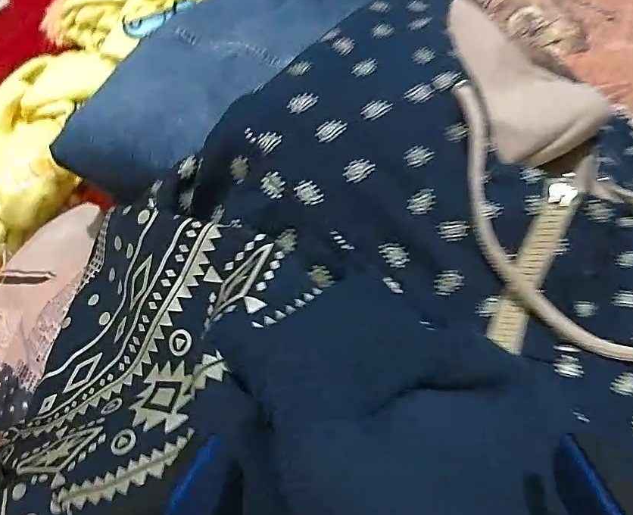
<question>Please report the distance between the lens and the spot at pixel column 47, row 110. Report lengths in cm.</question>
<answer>35.6 cm</answer>
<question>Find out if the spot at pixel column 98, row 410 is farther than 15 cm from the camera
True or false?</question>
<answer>true</answer>
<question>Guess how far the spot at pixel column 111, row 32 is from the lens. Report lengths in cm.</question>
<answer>38.8 cm</answer>
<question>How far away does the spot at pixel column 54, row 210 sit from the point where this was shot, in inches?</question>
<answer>13.8 in</answer>
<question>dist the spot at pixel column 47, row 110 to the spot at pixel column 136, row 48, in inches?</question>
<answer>4.8 in</answer>
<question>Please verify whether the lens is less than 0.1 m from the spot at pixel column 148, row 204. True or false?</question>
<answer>false</answer>
